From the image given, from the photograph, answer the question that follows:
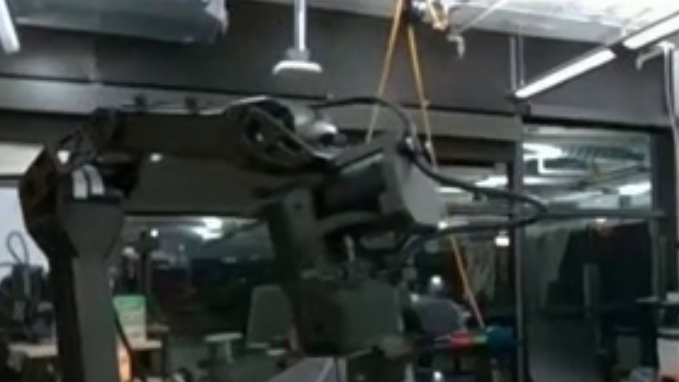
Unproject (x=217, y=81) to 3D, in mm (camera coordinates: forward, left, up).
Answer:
(4848, 670, 620)

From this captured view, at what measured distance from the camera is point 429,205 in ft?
1.861

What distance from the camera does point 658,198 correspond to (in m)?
4.840

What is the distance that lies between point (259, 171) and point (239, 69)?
4.328 metres

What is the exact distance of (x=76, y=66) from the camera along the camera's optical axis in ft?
15.645

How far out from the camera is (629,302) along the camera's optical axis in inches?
181.87

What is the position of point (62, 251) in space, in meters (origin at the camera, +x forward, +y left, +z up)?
(0.737, 0.235, -0.055)

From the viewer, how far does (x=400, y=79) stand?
5019 millimetres

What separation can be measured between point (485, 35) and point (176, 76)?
1891 millimetres

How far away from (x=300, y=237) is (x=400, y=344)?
10.9 centimetres

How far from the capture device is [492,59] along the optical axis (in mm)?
5057

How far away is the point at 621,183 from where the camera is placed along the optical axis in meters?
4.870

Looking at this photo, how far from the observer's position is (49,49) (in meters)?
4.767

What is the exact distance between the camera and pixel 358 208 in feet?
1.885

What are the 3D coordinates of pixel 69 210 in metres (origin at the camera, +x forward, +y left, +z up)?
(0.734, 0.227, -0.019)
